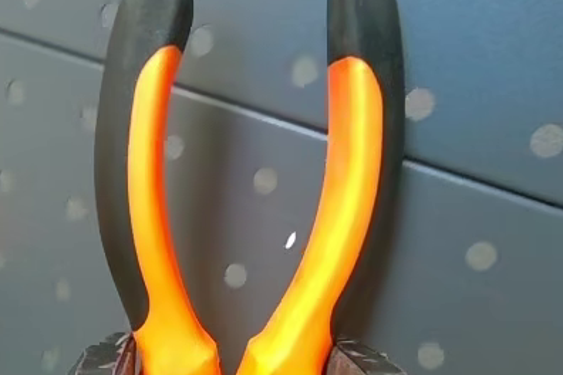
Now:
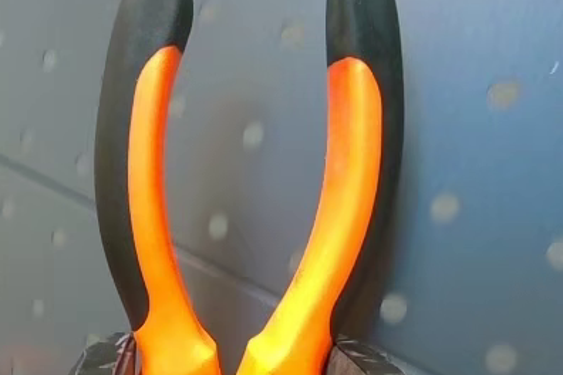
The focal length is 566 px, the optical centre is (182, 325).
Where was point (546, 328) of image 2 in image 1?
[461, 60]
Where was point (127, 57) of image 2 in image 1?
moved
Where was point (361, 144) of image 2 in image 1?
moved
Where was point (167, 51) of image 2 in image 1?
moved
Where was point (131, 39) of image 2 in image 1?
moved
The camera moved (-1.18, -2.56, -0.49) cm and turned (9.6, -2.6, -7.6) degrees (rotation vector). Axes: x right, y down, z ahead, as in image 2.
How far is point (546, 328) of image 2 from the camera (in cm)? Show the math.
In image 1: (461, 60)
Lens distortion: small
Corrected for the turn = (461, 60) rotated by (-9.6, 2.6, 7.6) degrees = (503, 202)
Shift in y = 202 - 328 = -126 px
Pixels from centre = 202 - 325 = -123 px
Depth = (focal length × move down - pixels from centre × move ahead) / shift = (566 × (-2.56) - (-123) × (-0.49)) / (-126) = (-1448.96 - 60.27) / (-126) = -1509.23 / (-126) = 12.0 cm
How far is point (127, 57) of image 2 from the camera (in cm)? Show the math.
In image 1: it moved, so can't triangulate
Depth by eye ≈ 12.0 cm
